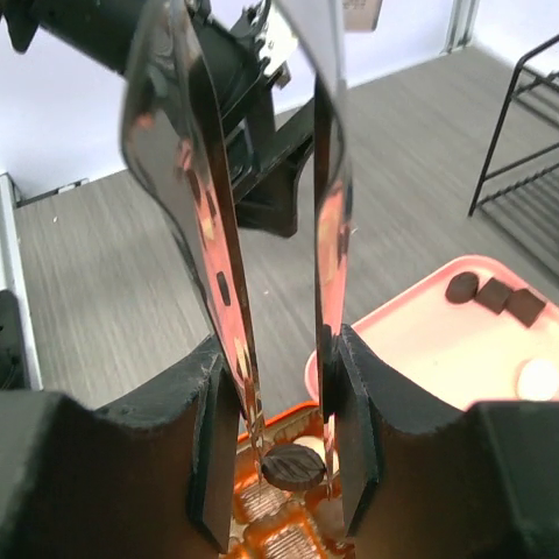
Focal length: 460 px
Can the hand, opened 2 in, get around the round dark chocolate located at (462, 288)? Yes.
How far away does the pink tray located at (465, 352) sit from the point where this was shot? Report lengths in inches. 15.3 in.
